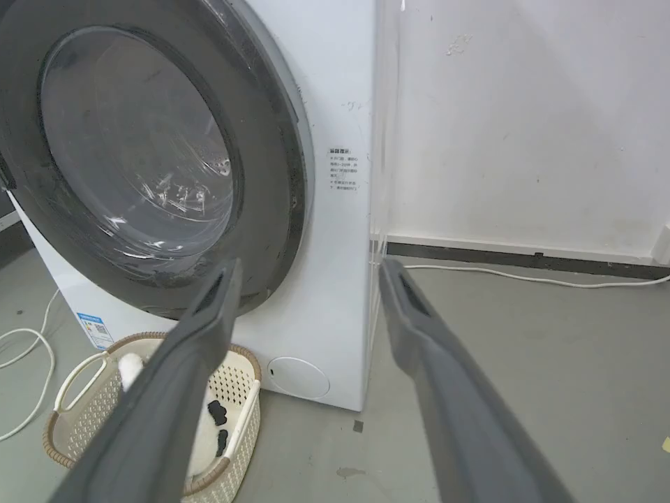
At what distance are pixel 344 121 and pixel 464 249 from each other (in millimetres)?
714

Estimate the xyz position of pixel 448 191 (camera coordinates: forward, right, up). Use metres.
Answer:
(0.910, 0.285, 0.153)

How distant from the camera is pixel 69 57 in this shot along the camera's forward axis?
0.385m

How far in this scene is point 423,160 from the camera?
2.904 ft

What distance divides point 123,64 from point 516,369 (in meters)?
0.832

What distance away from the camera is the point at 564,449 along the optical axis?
577 millimetres

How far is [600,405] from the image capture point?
64.1cm

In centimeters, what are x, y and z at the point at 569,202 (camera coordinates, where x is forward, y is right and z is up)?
(86.8, 55.4, 11.6)

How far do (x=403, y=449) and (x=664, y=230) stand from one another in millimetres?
805

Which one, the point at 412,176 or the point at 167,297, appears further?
the point at 412,176

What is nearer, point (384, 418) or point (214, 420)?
point (214, 420)

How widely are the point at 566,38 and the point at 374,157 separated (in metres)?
0.605

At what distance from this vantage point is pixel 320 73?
34.3 centimetres

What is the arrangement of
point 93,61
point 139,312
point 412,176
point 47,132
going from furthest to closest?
point 412,176 → point 139,312 → point 47,132 → point 93,61

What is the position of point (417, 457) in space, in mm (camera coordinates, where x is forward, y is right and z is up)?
(564, 139, -344)

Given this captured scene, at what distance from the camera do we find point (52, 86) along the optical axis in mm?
418

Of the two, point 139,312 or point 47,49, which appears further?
point 139,312

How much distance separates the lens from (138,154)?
481 mm

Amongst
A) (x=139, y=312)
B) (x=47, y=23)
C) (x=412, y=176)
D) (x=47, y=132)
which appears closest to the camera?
(x=47, y=23)

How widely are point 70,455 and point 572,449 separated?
2.621 feet

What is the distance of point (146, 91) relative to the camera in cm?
41.8

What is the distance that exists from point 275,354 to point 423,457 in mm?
303

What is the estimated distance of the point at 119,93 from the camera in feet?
1.403
